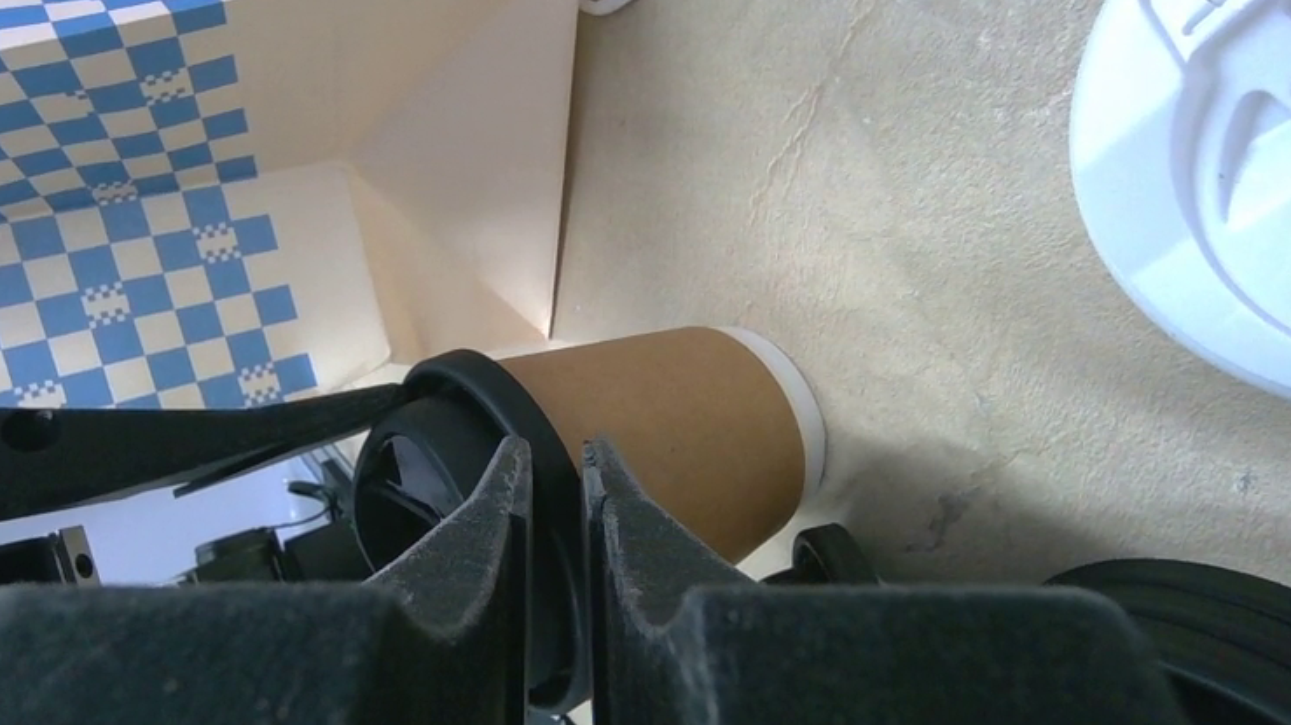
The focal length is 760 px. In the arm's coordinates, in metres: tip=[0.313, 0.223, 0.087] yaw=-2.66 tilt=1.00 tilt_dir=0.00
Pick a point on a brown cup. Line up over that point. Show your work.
Brown cup: pixel (697, 400)
Spot straight below the gripper: (839, 335)
Gap right in the image ≈ -0.009 m
Gap up in the image ≈ -0.010 m
Image right, in the arm's axes = (cos(yaw), sin(yaw)) = (cos(-2.66), sin(-2.66)) = (-0.886, -0.463)
Image up, in the arm's axes = (-sin(yaw), cos(yaw)) = (0.463, -0.886)
Move = gap right × image right + gap up × image up = -0.009 × (-0.886, -0.463) + (-0.010) × (0.463, -0.886) = (0.003, 0.013) m
Target = tip + move = (0.313, 0.223) + (0.003, 0.013) = (0.316, 0.236) m
Length of the move = √(0.003² + 0.013²) = 0.013 m
Lined up before moving (within 0.02 m)? 0.013 < 0.02, so yes
